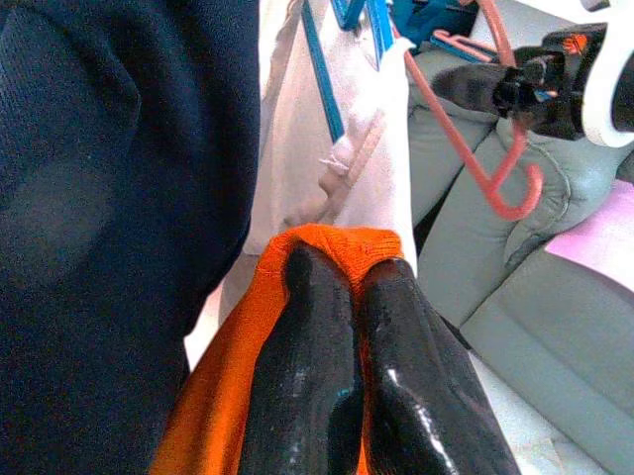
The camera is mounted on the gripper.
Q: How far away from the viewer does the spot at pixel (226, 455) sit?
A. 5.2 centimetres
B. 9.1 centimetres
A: B
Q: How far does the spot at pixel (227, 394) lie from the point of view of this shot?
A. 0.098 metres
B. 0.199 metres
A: A
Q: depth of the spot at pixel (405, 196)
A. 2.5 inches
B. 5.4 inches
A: B
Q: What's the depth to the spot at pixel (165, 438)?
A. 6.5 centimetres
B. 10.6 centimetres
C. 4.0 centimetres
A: B
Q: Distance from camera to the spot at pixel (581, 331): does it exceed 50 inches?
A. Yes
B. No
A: B
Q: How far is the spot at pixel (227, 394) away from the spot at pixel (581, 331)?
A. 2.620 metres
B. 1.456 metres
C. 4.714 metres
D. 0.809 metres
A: D
